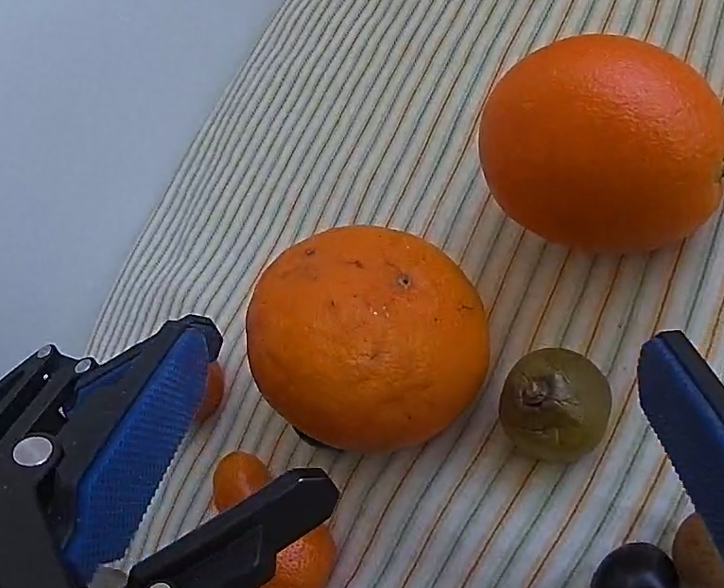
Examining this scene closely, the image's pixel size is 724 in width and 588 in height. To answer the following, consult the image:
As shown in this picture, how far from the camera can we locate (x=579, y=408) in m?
0.145

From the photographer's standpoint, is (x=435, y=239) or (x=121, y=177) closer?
(x=435, y=239)

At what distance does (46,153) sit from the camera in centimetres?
27.9

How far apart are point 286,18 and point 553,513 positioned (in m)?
0.293

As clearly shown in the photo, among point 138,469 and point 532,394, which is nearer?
point 138,469

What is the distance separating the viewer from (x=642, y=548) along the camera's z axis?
0.435 ft

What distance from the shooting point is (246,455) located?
0.725ft

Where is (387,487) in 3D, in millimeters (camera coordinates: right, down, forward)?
(7, 67, 192)

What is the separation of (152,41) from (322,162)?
0.433 feet

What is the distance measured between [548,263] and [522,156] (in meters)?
0.046

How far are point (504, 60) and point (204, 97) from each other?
19.2 cm

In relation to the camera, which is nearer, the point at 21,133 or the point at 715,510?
the point at 715,510

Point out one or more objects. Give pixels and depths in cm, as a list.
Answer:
- greenish fruit (553,405): 14.6 cm

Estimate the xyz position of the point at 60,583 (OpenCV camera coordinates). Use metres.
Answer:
(-0.033, 0.033, 0.052)

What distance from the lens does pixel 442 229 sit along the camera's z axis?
21.2 cm

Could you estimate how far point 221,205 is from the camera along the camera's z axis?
293 mm

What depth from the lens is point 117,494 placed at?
7.7 cm

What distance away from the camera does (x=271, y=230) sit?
0.267 m
